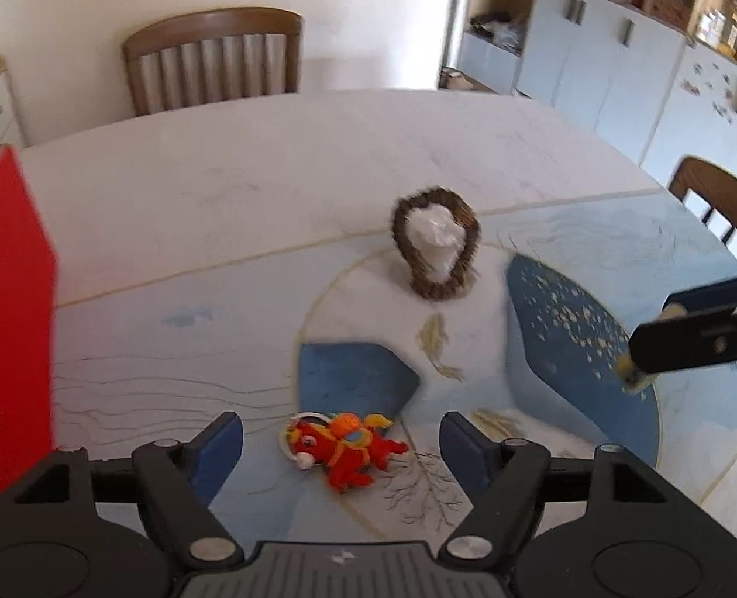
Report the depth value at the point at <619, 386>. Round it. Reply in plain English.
Seen from the camera, the point at <619, 386> lies at a depth of 10 inches.
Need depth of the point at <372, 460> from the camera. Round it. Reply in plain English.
The z-distance from the camera to the point at <372, 460> is 8 inches.
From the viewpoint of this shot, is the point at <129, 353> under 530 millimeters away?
yes
